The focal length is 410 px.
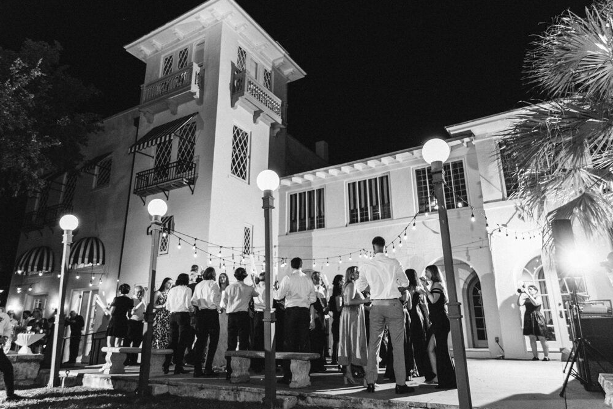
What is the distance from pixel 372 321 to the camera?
6325mm

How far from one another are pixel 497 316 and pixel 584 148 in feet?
27.2

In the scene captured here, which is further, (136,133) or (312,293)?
(136,133)

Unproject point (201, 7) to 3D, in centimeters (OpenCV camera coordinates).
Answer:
(-434, -814, 1712)

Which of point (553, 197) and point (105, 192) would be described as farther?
point (105, 192)

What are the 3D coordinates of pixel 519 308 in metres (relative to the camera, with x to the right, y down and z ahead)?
(6.63, 3.23, 12.91)

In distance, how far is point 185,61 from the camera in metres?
18.7

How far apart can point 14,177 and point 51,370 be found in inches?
379

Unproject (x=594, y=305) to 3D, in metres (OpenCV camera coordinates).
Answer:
(4.40, 1.54, 6.34)

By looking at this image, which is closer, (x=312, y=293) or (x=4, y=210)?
(x=312, y=293)

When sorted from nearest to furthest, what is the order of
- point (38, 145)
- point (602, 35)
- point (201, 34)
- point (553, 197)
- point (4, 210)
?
1. point (602, 35)
2. point (553, 197)
3. point (38, 145)
4. point (201, 34)
5. point (4, 210)

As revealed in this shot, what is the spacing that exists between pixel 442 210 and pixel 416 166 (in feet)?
38.6

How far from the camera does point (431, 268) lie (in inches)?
265

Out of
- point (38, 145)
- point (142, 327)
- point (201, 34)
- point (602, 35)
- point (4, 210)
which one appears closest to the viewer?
point (602, 35)

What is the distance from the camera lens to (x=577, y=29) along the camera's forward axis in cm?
639

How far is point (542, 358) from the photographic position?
12.0m

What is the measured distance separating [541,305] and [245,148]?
12.5 meters

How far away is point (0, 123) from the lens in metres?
13.0

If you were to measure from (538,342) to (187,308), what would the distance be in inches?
437

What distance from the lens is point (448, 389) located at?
6.27 m

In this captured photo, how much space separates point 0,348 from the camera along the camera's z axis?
763 cm

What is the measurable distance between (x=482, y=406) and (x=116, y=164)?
1880 centimetres

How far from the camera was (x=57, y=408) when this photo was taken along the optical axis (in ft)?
20.9
